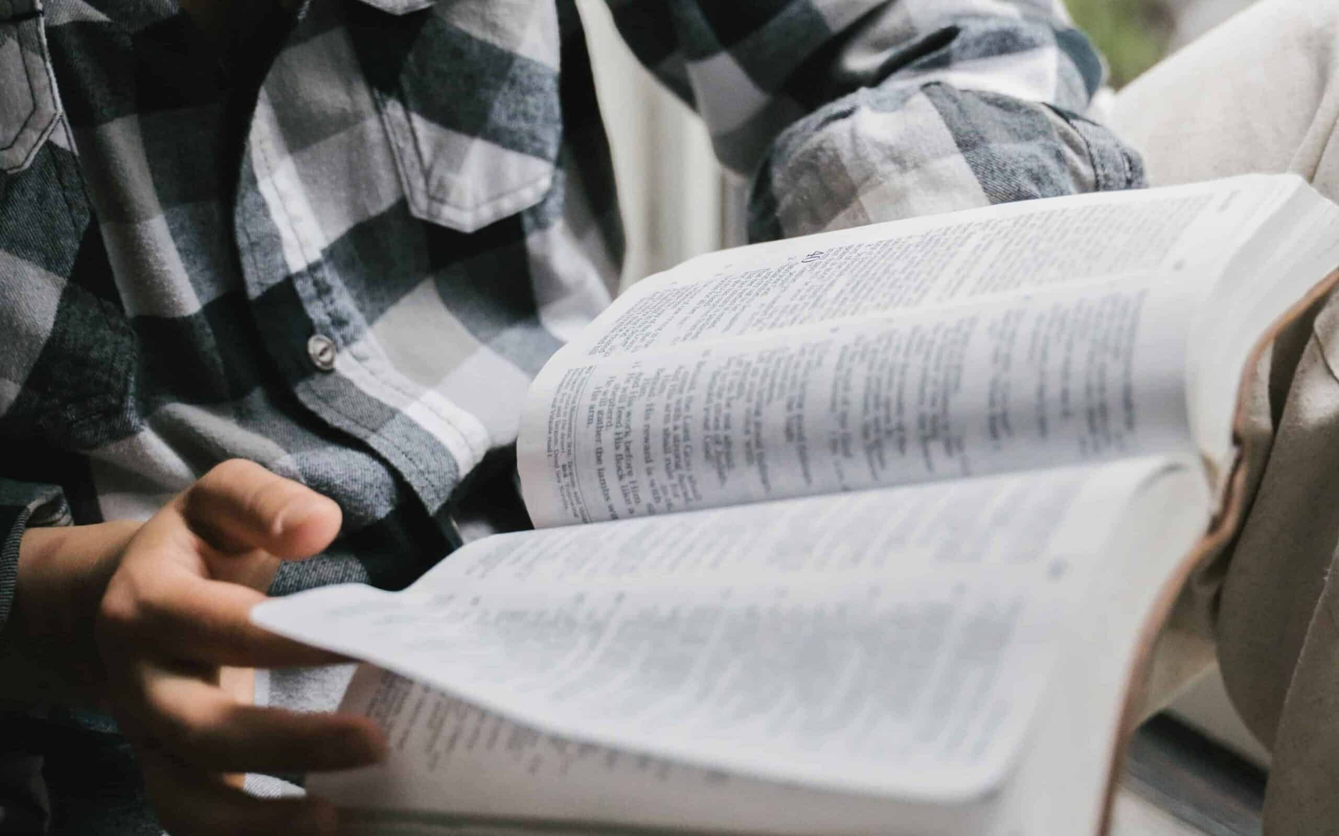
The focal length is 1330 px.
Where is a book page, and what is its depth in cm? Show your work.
Pixel: (762, 626)
Opposite edges: (267, 626), (1197, 513)
Size in the image = √((1197 - 267)² + (626 - 513)²) = 937 px
Actual size ≈ 22.0 cm
Depth = focal length · actual size / size in the image = 1330 · 22.0 / 937 = 31.2 cm
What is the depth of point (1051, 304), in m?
0.35
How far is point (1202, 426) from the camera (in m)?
0.32
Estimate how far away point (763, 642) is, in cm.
31.5
